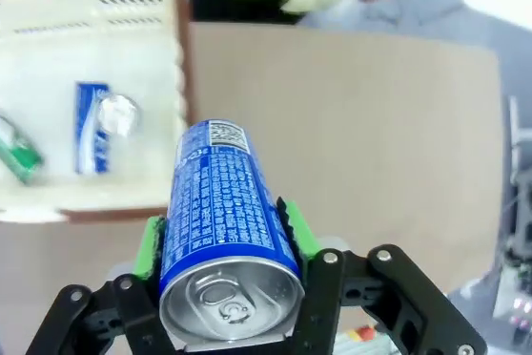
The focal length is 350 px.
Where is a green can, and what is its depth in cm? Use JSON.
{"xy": [7, 148], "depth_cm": 43.2}
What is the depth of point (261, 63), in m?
0.570
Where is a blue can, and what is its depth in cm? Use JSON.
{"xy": [224, 221], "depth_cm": 11.6}
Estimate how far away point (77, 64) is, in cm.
50.1
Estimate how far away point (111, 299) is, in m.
0.097
